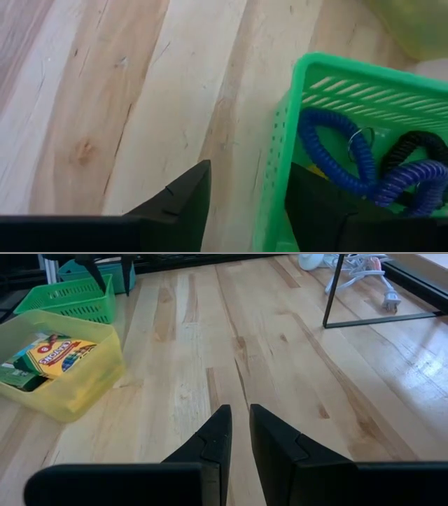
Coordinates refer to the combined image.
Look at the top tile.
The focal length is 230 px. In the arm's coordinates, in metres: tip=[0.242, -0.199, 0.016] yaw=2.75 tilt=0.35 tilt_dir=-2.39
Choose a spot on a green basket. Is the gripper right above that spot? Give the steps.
Green basket: pixel (329, 83)
Going straight down, the gripper lands at: (235, 157)
Gap right in the picture ≈ 0.035 m
Gap up in the picture ≈ 0.039 m
Picture right, in the arm's axes = (cos(yaw), sin(yaw)) = (cos(2.75), sin(2.75)) = (-0.924, 0.382)
Picture up, in the arm's axes = (-sin(yaw), cos(yaw)) = (-0.382, -0.924)
Move = gap right * picture right + gap up * picture up = 0.035 * (-0.924, 0.382) + 0.039 * (-0.382, -0.924) = (-0.047, -0.023) m
New position = tip + move = (0.242, -0.199) + (-0.047, -0.023) = (0.195, -0.222) m
Distance to move = sqrt((-0.047)^2 + (-0.023)^2) = 0.052 m
Lined up (within 0.02 m)? 0.052 >= 0.02, so no
